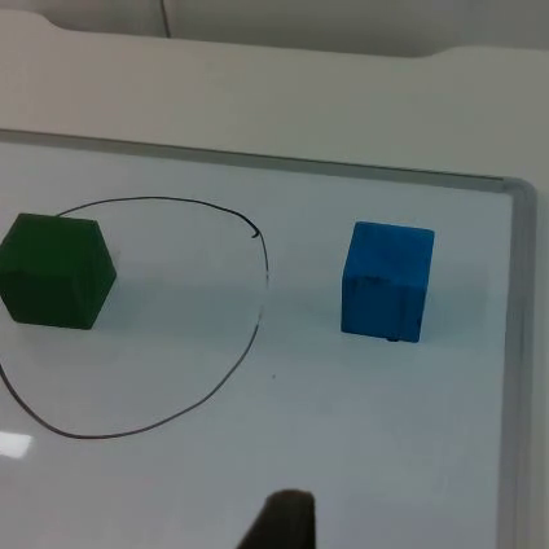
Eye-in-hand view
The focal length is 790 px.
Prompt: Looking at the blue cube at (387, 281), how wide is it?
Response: 5.0 centimetres

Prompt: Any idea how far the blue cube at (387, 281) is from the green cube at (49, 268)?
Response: 19.6 centimetres

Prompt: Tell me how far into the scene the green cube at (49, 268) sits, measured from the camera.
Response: 46.1 centimetres

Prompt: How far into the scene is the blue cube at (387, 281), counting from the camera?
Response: 45.5 centimetres

